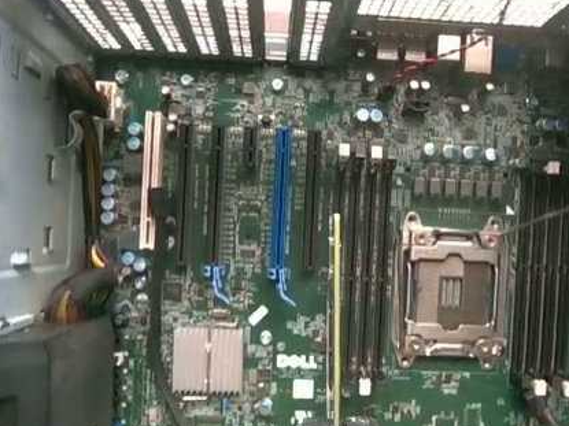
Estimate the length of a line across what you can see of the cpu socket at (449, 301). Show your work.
True span ≈ 8.5 cm
Edges: (448, 356), (451, 227)
Apparent span = √((451 − 448)² + (356 − 227)²) = 129 px
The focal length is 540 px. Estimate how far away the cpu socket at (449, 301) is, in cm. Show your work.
Distance = focal length × true span / apparent span = 540 × 8.5 / 129 = 35.6 cm
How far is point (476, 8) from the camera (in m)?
0.304
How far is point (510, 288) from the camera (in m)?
0.364
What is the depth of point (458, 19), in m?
0.318
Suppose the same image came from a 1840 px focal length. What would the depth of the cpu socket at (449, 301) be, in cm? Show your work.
Distance = focal length × true span / apparent span = 1840 × 8.5 / 129 = 121.2 cm
